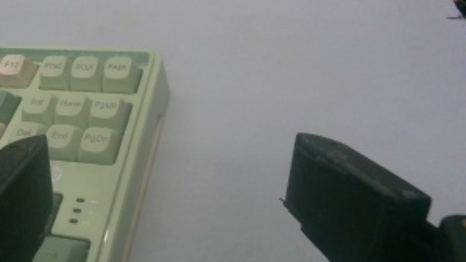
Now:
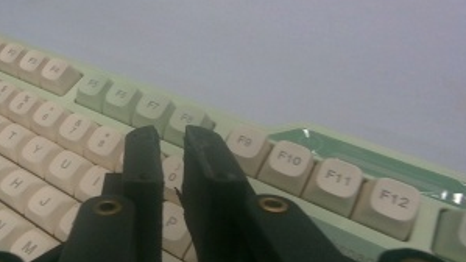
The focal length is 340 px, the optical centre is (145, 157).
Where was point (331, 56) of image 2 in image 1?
[45, 11]
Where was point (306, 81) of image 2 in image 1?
[25, 30]
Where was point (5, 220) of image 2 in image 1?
out of view
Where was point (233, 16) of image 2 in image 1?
out of view
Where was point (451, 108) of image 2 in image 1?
[112, 23]
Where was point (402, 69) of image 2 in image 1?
[89, 8]
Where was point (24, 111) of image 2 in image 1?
out of view
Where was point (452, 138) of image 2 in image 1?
[108, 39]
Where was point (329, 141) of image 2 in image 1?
out of view
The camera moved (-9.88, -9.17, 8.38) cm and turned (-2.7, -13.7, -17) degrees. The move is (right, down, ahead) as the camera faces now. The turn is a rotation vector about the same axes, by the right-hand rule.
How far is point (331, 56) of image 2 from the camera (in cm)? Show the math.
In image 1: (45, 11)
Lens distortion: small
Corrected for the turn = (45, 11) rotated by (2.7, 13.7, 17) degrees = (175, -15)
Disparity in x = 175 - 331 = -156 px
Pixels from centre = 175 - 145 = 30 px
Depth = (focal length · move right - pixels from centre · move ahead) / disparity = (340 · (-9.88) - 30 · 8.38) / (-156) = (-3359.2 - 251.4) / (-156) = -3610.6 / (-156) = 23.1 cm
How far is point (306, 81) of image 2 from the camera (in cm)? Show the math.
In image 1: (25, 30)
Lens distortion: small
Corrected for the turn = (25, 30) rotated by (2.7, 13.7, 17) degrees = (151, 0)
Disparity in x = 151 - 306 = -155 px
Pixels from centre = 151 - 145 = 6 px
Depth = (focal length · move right - pixels from centre · move ahead) / disparity = (340 · (-9.88) - 6 · 8.38) / (-155) = (-3359.2 - 50.28) / (-155) = -3409.48 / (-155) = 22.0 cm
